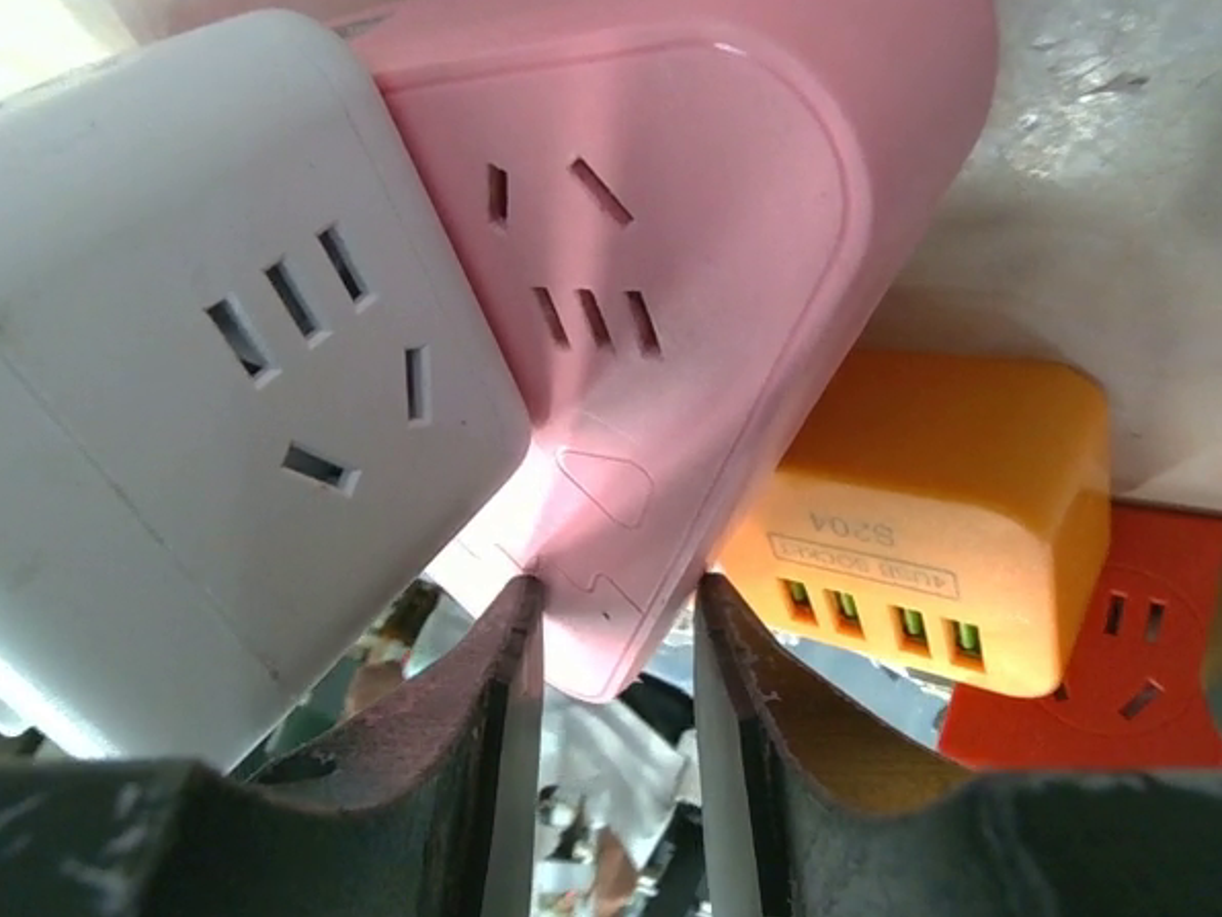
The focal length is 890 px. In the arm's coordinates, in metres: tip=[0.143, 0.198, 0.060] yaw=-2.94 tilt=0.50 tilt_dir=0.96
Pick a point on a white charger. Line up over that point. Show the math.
White charger: at (156, 417)
Going straight down, the gripper lands at: (624, 581)
Offset right in the image ≈ -0.034 m
Offset up in the image ≈ 0.079 m
Image right, in the arm's axes = (cos(yaw), sin(yaw)) = (cos(-2.94), sin(-2.94)) = (-0.980, -0.200)
Image up, in the arm's axes = (-sin(yaw), cos(yaw)) = (0.200, -0.980)
Move = offset right * image right + offset up * image up = -0.034 * (-0.980, -0.200) + 0.079 * (0.200, -0.980) = (0.049, -0.071) m
Goal = tip + move = (0.143, 0.198) + (0.049, -0.071) = (0.192, 0.127) m
Distance to move = sqrt(0.049^2 + (-0.071)^2) = 0.086 m
Lined up before moving (within 0.02 m)? 0.086 >= 0.02, so no
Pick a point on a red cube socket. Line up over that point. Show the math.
Red cube socket: at (1122, 719)
Going straight down, the gripper lands at: (624, 581)
Offset right in the image ≈ 0.088 m
Offset up in the image ≈ -0.011 m
Image right, in the arm's axes = (cos(yaw), sin(yaw)) = (cos(-2.94), sin(-2.94)) = (-0.980, -0.200)
Image up, in the arm's axes = (-sin(yaw), cos(yaw)) = (0.200, -0.980)
Move = offset right * image right + offset up * image up = 0.088 * (-0.980, -0.200) + (-0.011) * (0.200, -0.980) = (-0.088, -0.007) m
Goal = tip + move = (0.143, 0.198) + (-0.088, -0.007) = (0.055, 0.191) m
Distance to move = sqrt((-0.088)^2 + (-0.007)^2) = 0.088 m
Lined up before moving (within 0.02 m)? 0.088 >= 0.02, so no
